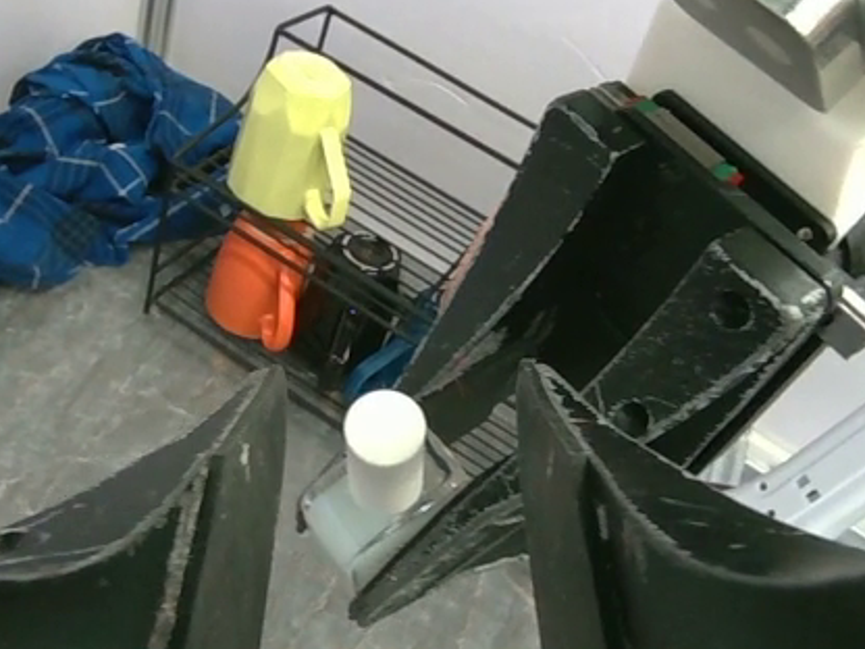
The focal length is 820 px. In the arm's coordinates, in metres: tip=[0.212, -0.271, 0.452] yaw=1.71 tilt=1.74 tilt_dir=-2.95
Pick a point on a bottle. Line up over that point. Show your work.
Bottle: at (358, 510)
Going straight down, the gripper lands at: (386, 419)
Gap right in the picture ~ 0.005 m, ignoring height (the point only appears left of the landing spot because of the viewpoint)
Gap up in the picture ~ 0.003 m
Picture right, in the arm's axes = (cos(yaw), sin(yaw)) = (cos(1.71), sin(1.71)) = (-0.139, 0.990)
Picture up, in the arm's axes = (-sin(yaw), cos(yaw)) = (-0.990, -0.139)
Move = gap right * picture right + gap up * picture up = 0.005 * (-0.139, 0.990) + 0.003 * (-0.990, -0.139) = (-0.004, 0.005) m
Goal = tip + move = (0.212, -0.271) + (-0.004, 0.005) = (0.208, -0.266) m
Length of the move = sqrt((-0.004)**2 + 0.005**2) = 0.006 m
Already lined up (within 0.02 m)? 0.006 < 0.02, so yes
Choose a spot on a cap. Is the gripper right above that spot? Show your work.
Cap: at (383, 448)
Going straight down, the gripper lands at: (386, 419)
Gap right in the picture ~ 0.000 m
Gap up in the picture ~ -0.005 m
Picture right, in the arm's axes = (cos(yaw), sin(yaw)) = (cos(1.71), sin(1.71)) = (-0.139, 0.990)
Picture up, in the arm's axes = (-sin(yaw), cos(yaw)) = (-0.990, -0.139)
Move = gap right * picture right + gap up * picture up = 0.000 * (-0.139, 0.990) + (-0.005) * (-0.990, -0.139) = (0.005, 0.001) m
Goal = tip + move = (0.212, -0.271) + (0.005, 0.001) = (0.217, -0.270) m
Length of the move = sqrt(0.005**2 + 0.001**2) = 0.005 m
Lined up (within 0.02 m)? 0.005 < 0.02, so yes
